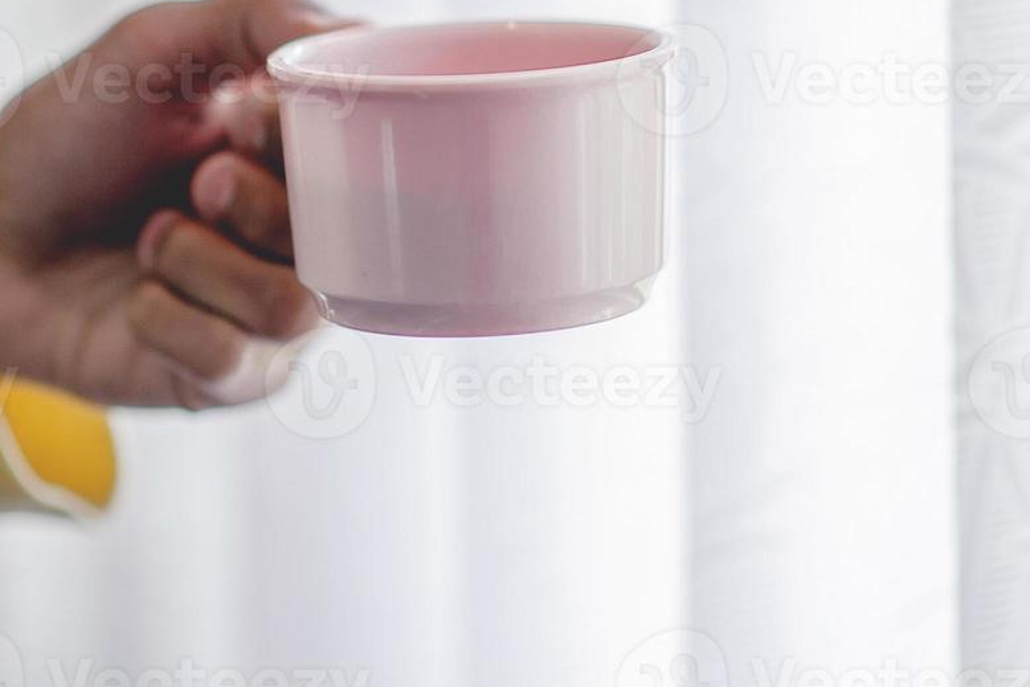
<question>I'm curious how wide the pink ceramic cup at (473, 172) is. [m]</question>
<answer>0.080 metres</answer>
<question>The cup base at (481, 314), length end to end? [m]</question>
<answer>0.069 metres</answer>
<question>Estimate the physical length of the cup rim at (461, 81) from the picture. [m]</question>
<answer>0.087 metres</answer>
